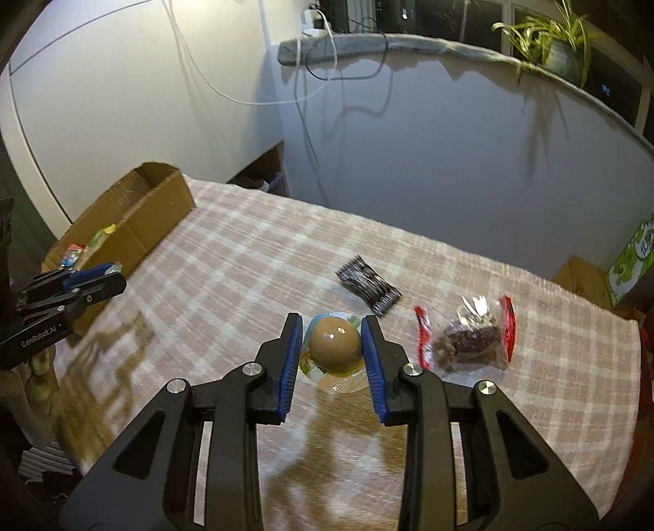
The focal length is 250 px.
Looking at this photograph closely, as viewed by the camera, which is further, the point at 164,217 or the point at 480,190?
the point at 480,190

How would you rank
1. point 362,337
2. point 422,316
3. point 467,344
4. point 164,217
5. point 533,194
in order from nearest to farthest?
point 362,337 < point 467,344 < point 422,316 < point 164,217 < point 533,194

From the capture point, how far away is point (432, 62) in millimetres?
383

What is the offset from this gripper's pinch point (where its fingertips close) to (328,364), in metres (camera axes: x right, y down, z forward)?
(-0.001, 0.009, -0.028)

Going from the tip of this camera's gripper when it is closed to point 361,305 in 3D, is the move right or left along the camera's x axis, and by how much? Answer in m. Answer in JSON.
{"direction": "right", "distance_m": 0.026}

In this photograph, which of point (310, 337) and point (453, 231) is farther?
point (453, 231)

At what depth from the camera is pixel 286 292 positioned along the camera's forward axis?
214 mm

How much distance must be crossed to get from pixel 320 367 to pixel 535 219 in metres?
0.692

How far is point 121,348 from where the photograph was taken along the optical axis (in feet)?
0.586

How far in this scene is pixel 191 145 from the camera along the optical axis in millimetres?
463

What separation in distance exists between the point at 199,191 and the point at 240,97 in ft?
1.177

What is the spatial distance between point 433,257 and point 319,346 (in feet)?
0.530

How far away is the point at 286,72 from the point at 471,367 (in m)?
0.746

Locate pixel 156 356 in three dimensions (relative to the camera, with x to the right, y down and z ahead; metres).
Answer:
(-0.156, 0.090, 0.177)

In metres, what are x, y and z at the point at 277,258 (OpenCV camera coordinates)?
(-0.049, 0.001, 0.240)

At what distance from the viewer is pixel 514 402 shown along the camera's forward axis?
4.95 inches

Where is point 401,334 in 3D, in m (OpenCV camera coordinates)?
(0.055, 0.058, 0.179)

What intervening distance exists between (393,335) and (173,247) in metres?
0.264

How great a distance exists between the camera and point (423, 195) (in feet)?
2.121

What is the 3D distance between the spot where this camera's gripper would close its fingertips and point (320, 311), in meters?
0.071

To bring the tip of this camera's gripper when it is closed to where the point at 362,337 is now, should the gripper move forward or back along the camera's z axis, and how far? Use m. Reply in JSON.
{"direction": "back", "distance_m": 0.022}

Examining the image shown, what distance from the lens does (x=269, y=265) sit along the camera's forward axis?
23.5cm

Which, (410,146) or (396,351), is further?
(410,146)

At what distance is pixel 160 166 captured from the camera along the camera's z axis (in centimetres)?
30.6

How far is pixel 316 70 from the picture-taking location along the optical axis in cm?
51.5

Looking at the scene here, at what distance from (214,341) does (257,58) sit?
68.6 centimetres

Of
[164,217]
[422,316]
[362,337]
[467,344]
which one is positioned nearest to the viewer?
[362,337]
